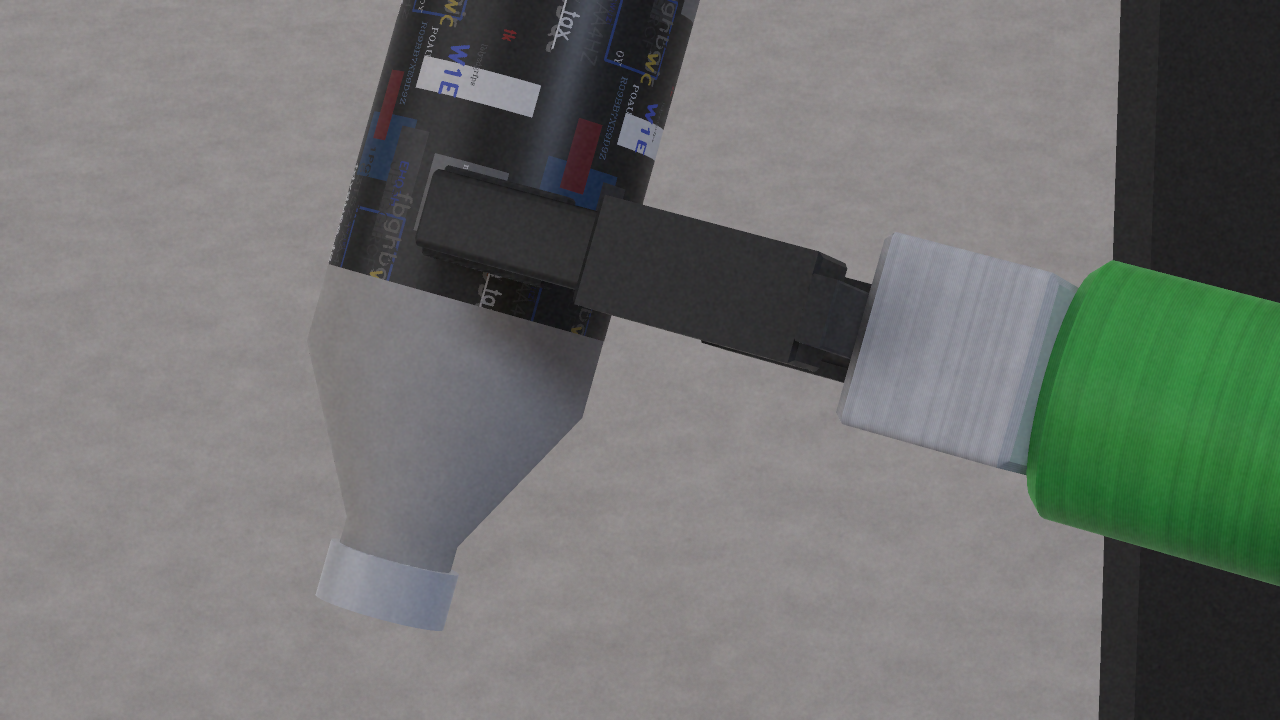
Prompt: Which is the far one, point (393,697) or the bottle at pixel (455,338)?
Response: Point (393,697).

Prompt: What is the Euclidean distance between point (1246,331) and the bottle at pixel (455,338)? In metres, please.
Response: 0.168 meters.

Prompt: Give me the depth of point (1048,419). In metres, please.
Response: 0.643 meters.

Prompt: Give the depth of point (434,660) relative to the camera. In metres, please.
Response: 2.723 meters.

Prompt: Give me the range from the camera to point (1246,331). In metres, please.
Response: 0.638 meters.

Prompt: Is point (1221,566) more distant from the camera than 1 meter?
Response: No.

